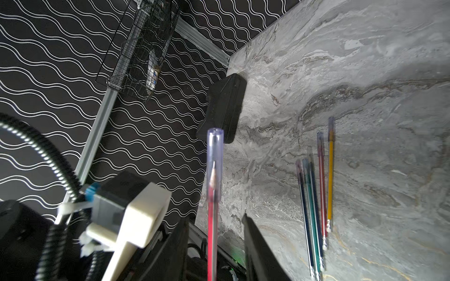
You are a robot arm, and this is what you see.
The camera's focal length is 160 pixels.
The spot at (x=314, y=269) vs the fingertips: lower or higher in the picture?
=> The spot at (x=314, y=269) is lower in the picture.
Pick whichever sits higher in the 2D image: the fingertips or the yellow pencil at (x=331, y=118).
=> The yellow pencil at (x=331, y=118) is higher in the 2D image.
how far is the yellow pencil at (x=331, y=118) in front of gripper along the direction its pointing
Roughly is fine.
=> Estimated 23 centimetres.
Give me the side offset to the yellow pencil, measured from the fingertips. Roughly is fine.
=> Roughly 22 centimetres right.
